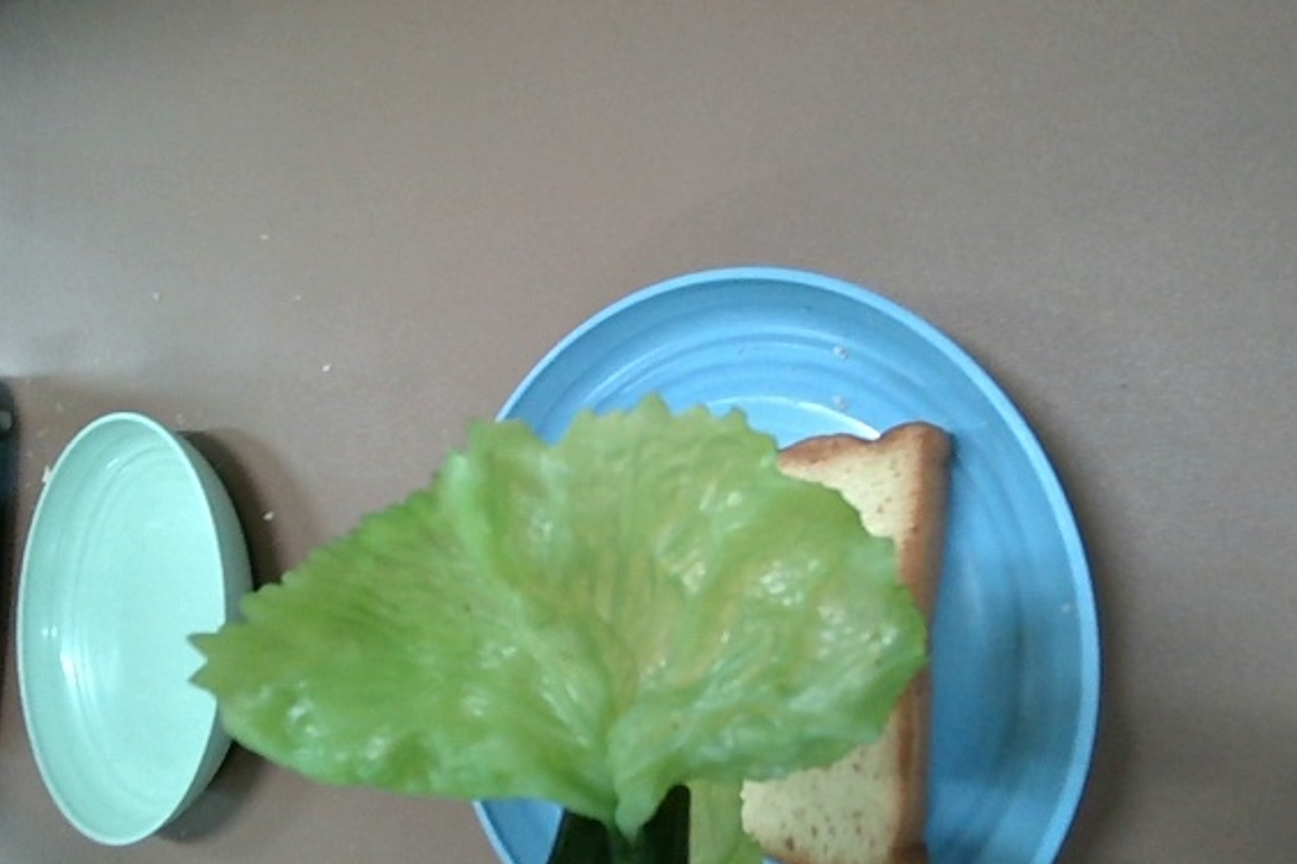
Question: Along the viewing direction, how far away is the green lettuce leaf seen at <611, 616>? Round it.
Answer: About 14 centimetres

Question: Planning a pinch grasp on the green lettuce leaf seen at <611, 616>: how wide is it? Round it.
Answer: About 10 centimetres

